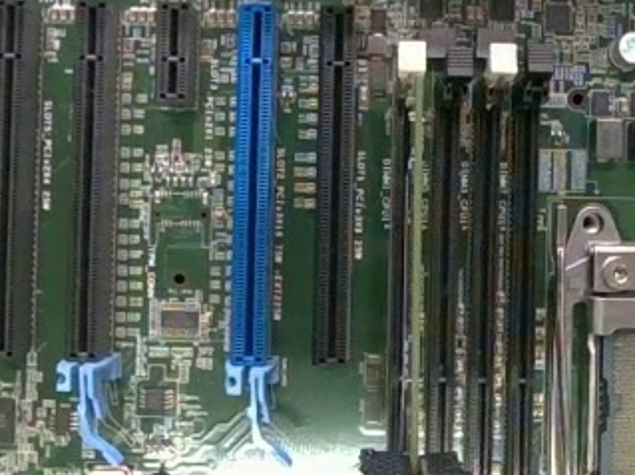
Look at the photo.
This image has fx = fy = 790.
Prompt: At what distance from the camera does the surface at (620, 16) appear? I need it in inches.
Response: About 7.9 inches.

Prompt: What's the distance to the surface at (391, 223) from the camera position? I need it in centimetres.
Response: I'd say 20.6 centimetres.

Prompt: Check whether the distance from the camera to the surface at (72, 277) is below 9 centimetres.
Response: no

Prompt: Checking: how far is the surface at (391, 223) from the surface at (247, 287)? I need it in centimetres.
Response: I'd say 4.1 centimetres.

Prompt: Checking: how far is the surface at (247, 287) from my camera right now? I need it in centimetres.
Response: Maybe 20.4 centimetres.

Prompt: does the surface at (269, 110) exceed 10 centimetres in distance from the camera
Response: yes

